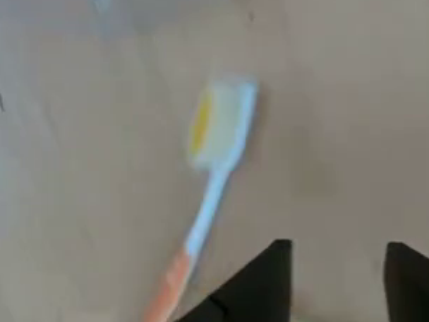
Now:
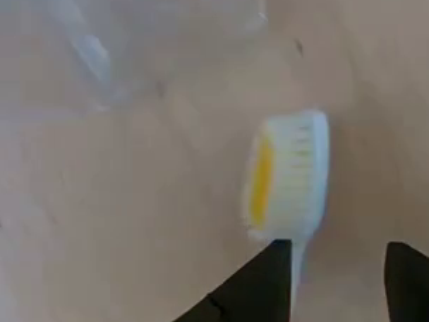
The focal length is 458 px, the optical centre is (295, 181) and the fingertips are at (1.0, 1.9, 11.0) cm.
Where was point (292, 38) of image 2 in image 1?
[247, 10]
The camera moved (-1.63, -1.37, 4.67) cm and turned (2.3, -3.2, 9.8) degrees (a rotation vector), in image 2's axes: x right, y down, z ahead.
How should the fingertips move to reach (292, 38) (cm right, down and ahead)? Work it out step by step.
Same point in image 1: (247, 10)
Lens distortion: small
Corrected for the turn = (247, 10) rotated by (-2.3, 3.2, -9.8) degrees = (247, 40)
Shift in x = 247 - 292 = -45 px
Pixels from centre = 247 - 295 = -48 px
Depth = (focal length · move right - pixels from centre · move ahead) / shift = (458 · (-1.63) - (-48) · 4.67) / (-45) = (-746.54 - (-224.16)) / (-45) = -522.38 / (-45) = 11.6 cm
Right of the camera = (x - centre x) · depth / focal length = (292 - 295) · 11.6 / 458 = -0.1 cm
Down from the camera = (y - centre y) · depth / focal length = (38 - 181) · 11.6 / 458 = -3.6 cm
Offset = (right, down, depth) - fingertips = (-0.1, -3.6, 11.6) - (1.0, 1.9, 11.0) = (-1.1, -5.5, 0.6) cm
Between the fingers? no
